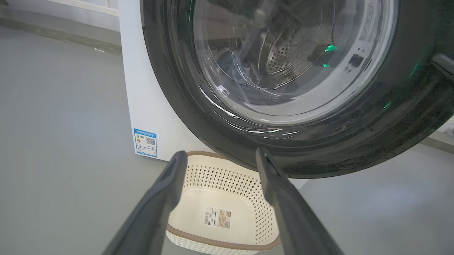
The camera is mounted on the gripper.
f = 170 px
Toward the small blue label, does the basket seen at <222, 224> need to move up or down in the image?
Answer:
Up
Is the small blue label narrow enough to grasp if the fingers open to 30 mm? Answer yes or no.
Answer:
No
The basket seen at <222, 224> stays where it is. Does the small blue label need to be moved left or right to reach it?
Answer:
Right
